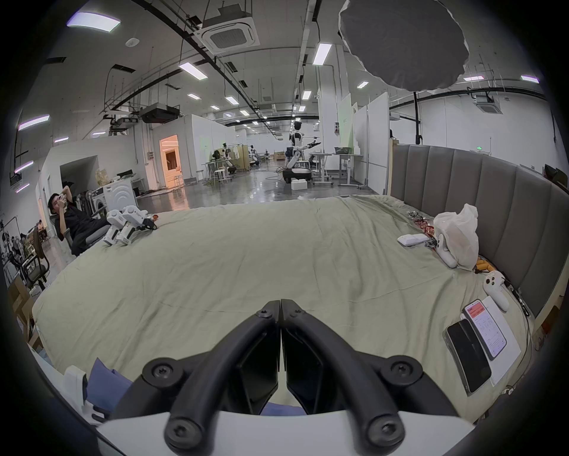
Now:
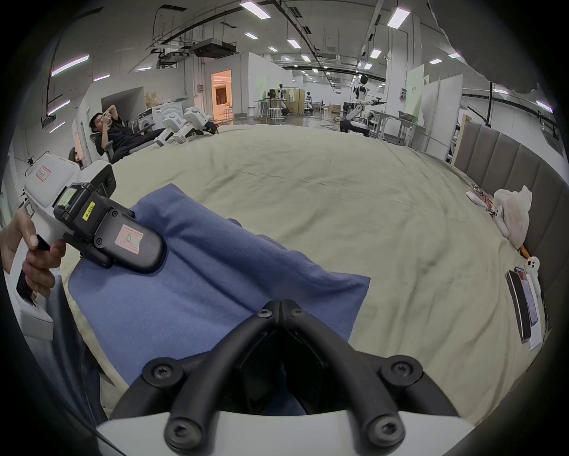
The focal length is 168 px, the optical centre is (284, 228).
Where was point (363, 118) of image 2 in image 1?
[304, 162]
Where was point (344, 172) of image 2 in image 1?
[248, 283]
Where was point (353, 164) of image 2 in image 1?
[262, 264]
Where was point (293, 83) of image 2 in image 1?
[237, 138]
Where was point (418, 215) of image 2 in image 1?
hidden
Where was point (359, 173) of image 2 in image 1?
[263, 280]
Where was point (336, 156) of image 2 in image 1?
[248, 256]
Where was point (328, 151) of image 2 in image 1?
[242, 250]
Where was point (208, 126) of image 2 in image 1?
[145, 223]
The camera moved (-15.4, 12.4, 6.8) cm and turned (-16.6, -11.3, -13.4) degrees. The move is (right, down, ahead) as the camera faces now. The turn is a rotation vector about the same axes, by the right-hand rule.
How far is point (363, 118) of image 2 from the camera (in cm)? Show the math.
In image 1: (304, 162)
Lens distortion: too large to triangulate
Depth ~ 320.7 cm
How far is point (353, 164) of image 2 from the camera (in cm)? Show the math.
In image 1: (262, 264)
Lens distortion: too large to triangulate
Depth ~ 38.9 cm
